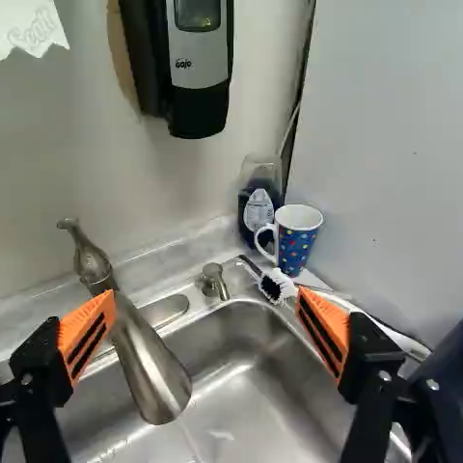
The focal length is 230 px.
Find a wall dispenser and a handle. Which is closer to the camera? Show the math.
Wall dispenser: pixel (178, 39), depth ≈ 24.9 cm
Handle: pixel (266, 255), depth ≈ 50.6 cm
Compare the depths: 24.9 < 50.6
Answer: wall dispenser
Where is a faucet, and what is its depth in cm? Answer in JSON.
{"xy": [157, 378], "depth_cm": 19.9}
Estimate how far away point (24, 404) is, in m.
0.093
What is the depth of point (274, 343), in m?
0.483
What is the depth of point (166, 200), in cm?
46.1
